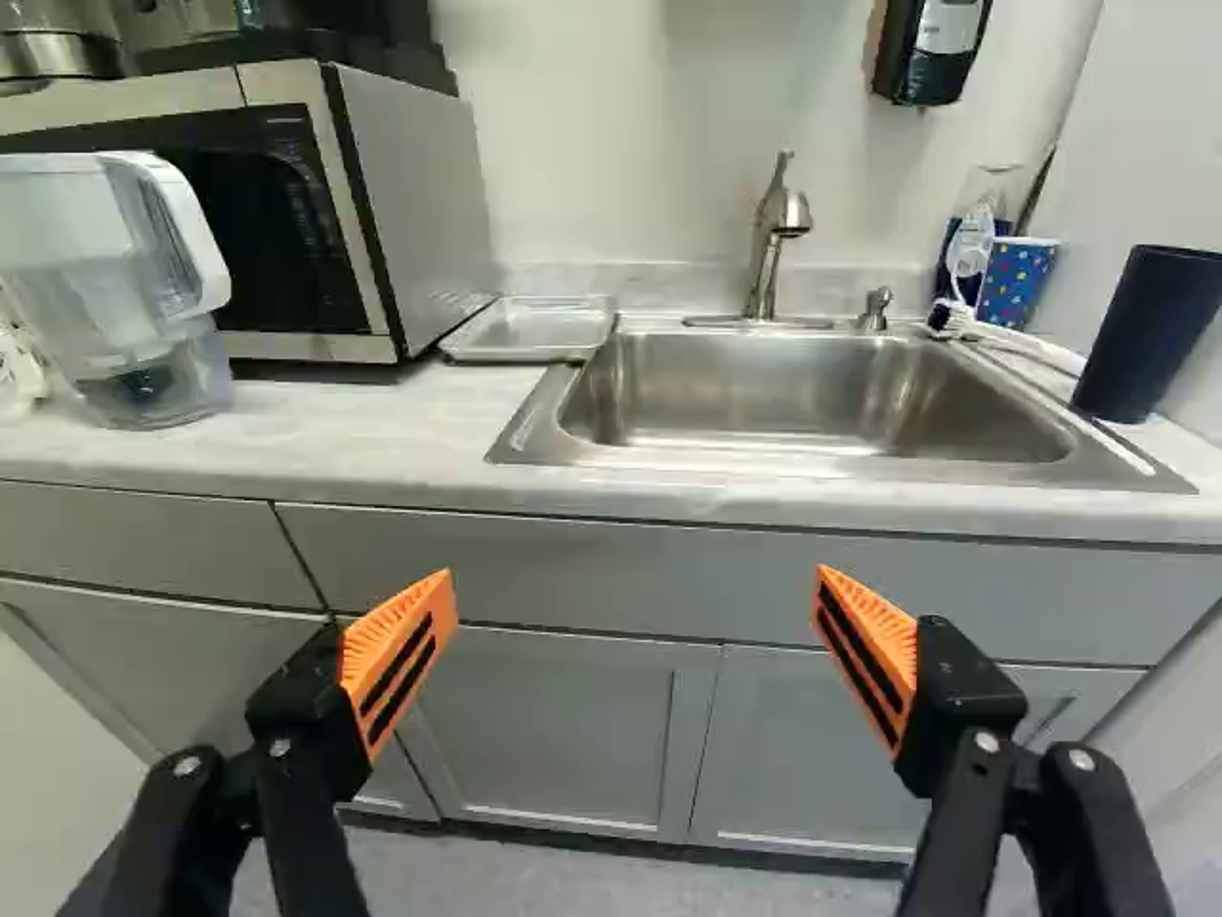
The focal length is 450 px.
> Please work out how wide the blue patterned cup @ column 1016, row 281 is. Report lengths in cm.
Somewhere near 8.8cm.
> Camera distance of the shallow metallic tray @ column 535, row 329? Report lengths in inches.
The shallow metallic tray @ column 535, row 329 sits about 29.6in away.
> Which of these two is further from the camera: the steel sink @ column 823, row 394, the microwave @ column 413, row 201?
Looks like the steel sink.
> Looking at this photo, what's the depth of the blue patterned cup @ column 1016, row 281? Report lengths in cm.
The blue patterned cup @ column 1016, row 281 sits about 65.8cm away.
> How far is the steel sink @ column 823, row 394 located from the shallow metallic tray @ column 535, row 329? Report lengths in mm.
It's about 505mm.
